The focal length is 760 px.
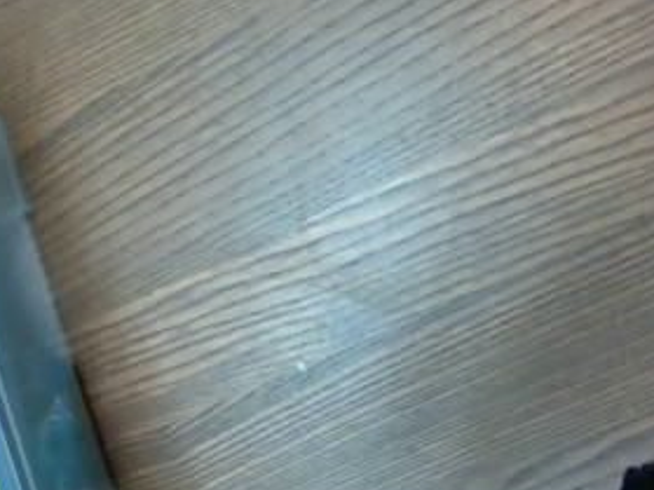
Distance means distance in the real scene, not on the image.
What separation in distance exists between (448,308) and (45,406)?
0.22 metres

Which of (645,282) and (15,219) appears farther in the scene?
(15,219)

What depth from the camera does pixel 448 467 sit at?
414 mm

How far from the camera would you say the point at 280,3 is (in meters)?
0.43

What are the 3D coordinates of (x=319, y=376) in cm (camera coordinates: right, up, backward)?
(-0.5, -7.2, -42.3)

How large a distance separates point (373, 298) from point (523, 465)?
4.55 inches

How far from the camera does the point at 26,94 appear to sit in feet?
1.47

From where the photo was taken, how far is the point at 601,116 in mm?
406

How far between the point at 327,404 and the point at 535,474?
0.11 metres

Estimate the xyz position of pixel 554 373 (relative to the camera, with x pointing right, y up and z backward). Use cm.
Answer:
(11.7, -6.7, -40.8)

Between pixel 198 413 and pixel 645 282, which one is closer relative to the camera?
pixel 645 282

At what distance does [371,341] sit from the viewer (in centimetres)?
42.0

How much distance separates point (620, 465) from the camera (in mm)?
403

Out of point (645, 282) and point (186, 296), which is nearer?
point (645, 282)

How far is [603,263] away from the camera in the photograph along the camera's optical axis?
40.5cm

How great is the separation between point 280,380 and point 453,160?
15.4 centimetres

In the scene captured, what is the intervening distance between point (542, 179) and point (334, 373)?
15.2 centimetres

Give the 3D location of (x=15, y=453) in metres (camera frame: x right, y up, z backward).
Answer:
(-0.133, -0.089, -0.316)

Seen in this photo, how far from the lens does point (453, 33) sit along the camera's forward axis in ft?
1.36

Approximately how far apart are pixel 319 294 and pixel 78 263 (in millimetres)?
145

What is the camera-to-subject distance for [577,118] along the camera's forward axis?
40.7 cm
